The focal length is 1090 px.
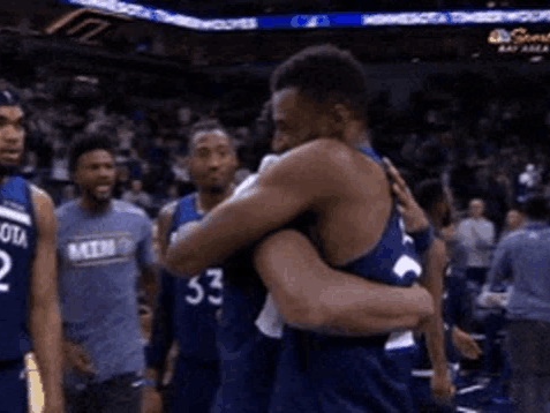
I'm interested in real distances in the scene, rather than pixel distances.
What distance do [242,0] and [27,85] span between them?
9.29 metres

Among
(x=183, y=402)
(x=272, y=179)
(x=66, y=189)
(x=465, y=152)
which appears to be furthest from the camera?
(x=465, y=152)

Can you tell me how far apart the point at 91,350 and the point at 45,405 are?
44.2 inches

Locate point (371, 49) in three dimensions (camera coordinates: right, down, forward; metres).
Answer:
(2.70, -4.40, 30.43)

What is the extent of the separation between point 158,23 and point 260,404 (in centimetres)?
2726

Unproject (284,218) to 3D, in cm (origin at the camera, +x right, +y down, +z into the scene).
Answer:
(2, 3, 239)

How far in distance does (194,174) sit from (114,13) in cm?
2361

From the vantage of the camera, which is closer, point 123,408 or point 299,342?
point 299,342

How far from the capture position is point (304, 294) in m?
2.35

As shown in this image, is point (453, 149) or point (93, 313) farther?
point (453, 149)

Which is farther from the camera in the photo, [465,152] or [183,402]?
[465,152]

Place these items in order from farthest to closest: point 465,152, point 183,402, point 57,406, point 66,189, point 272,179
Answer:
point 465,152 → point 66,189 → point 183,402 → point 57,406 → point 272,179

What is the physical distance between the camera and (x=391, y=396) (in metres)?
2.54

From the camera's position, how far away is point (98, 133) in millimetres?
5005

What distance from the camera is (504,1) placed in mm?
29989

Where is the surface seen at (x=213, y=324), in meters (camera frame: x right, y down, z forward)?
(-0.24, 0.47, 4.34)

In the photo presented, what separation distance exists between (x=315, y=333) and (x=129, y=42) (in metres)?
27.1

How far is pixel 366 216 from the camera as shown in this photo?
8.06 feet

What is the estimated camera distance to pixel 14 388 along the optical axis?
3.44 metres

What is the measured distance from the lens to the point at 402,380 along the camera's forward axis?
2.58 m

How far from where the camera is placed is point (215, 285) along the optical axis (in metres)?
4.39

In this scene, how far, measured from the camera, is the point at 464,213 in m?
16.2

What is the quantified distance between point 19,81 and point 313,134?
21212 mm
